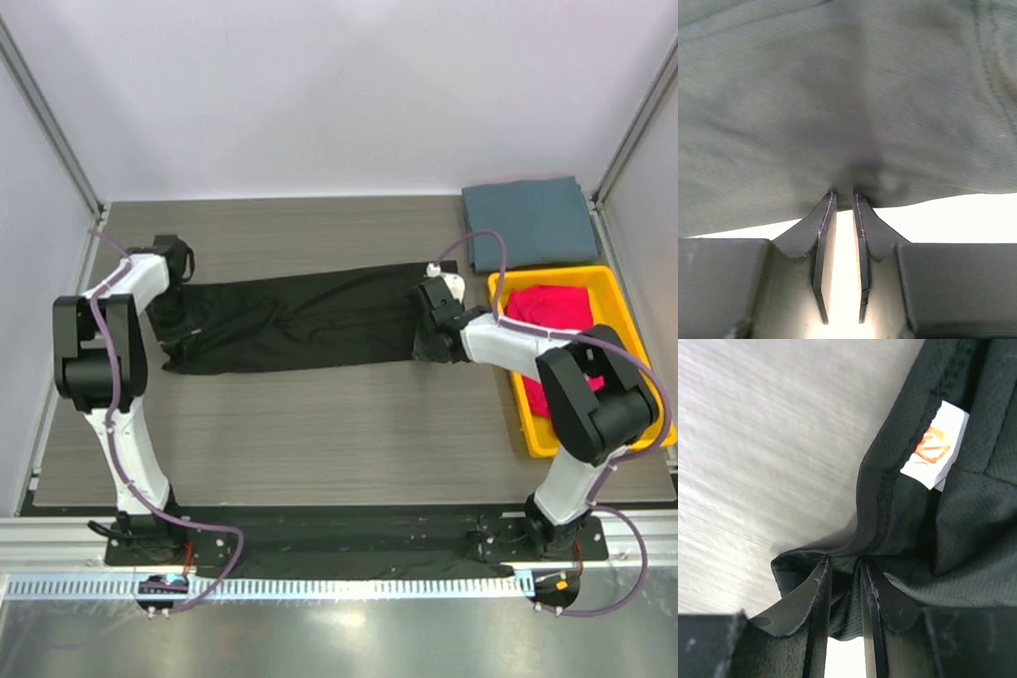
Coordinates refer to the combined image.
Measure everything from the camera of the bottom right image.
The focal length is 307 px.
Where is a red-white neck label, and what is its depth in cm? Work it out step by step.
Pixel: (937, 446)
Opposite edges: (920, 481), (963, 411)
Span in pixels = √((963 - 920)² + (481 - 411)²) = 82 px
Physical span ≈ 3.0 cm
Distance = focal length × physical span / span in pixels = 307 × 3.0 / 82 = 11.2 cm
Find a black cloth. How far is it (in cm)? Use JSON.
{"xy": [1010, 495], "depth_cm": 11.5}
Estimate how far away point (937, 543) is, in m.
0.136
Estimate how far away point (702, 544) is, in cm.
16.4
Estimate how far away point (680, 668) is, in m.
0.030
